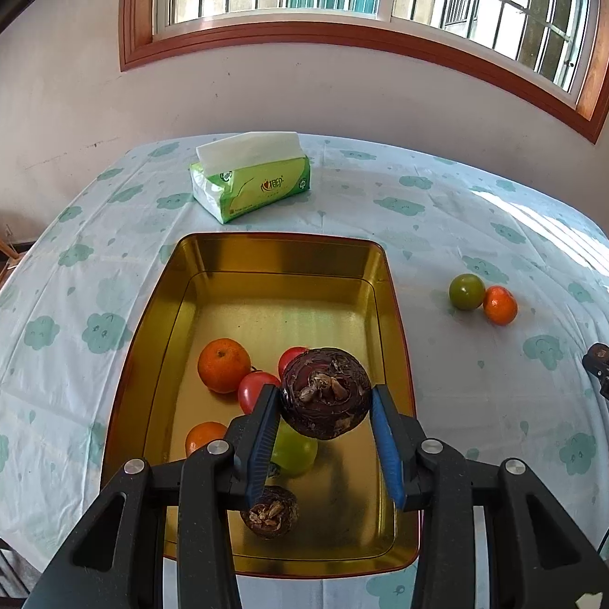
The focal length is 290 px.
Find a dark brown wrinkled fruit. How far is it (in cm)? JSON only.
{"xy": [325, 391], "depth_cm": 10.5}
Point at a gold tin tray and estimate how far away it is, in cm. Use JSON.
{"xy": [281, 262], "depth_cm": 25.3}
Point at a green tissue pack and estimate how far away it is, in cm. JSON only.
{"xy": [250, 183], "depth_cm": 29.5}
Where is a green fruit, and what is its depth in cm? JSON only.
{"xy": [294, 452], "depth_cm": 15.1}
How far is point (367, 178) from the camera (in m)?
0.411
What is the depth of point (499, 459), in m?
0.179
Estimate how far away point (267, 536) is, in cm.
12.8
